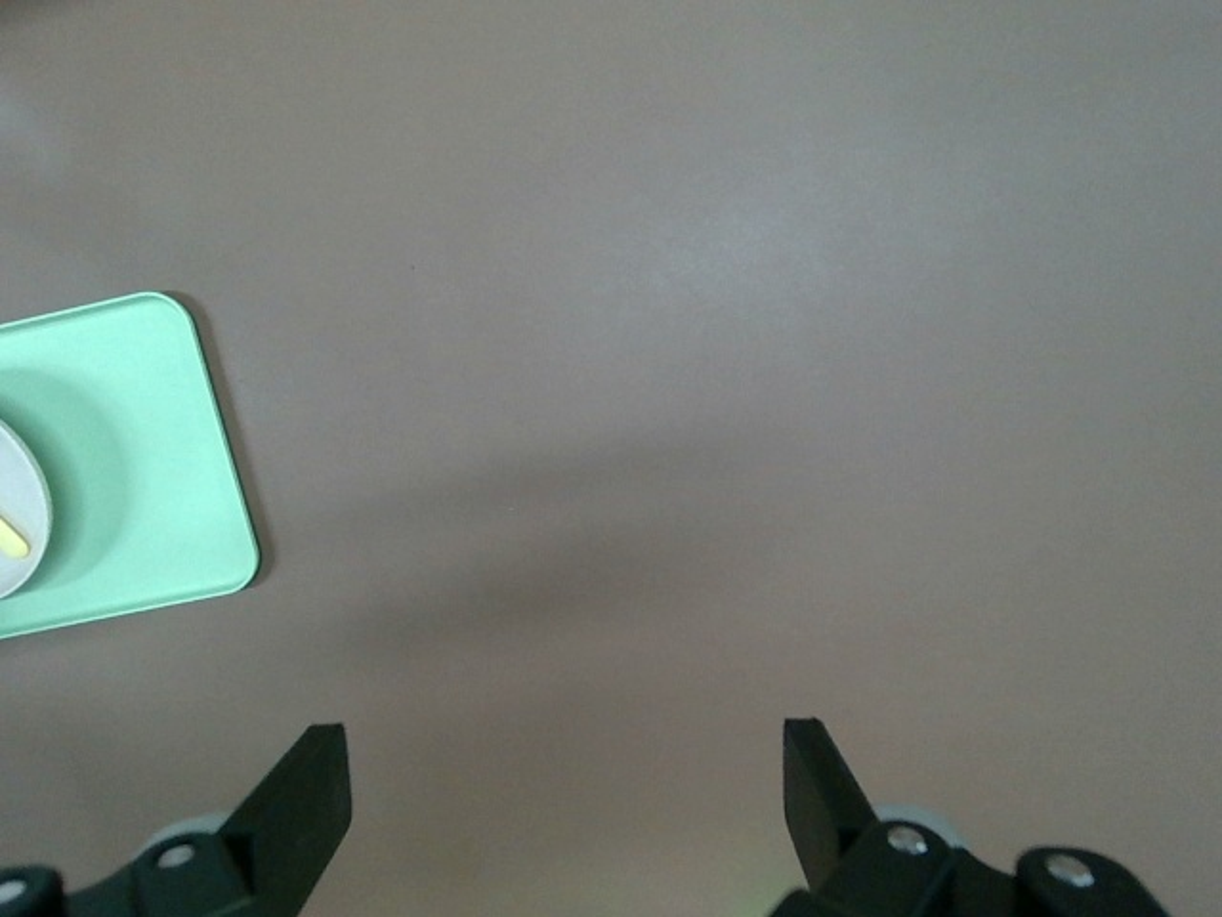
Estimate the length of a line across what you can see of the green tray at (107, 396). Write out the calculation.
Real size: about 26.9 cm
Opposite edges: (73, 310), (133, 612)
Size in the image = sqrt((133 - 73)^2 + (612 - 310)^2) = 308 px
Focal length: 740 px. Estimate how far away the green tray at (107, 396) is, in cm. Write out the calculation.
Distance = focal length * real size / size in the image = 740 * 26.9 / 308 = 64.6 cm
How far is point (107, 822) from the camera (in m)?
0.70
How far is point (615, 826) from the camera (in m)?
0.67
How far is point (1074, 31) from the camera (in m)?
0.55
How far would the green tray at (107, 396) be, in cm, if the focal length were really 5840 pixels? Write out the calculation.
Distance = focal length * real size / size in the image = 5840 * 26.9 / 308 = 510.1 cm
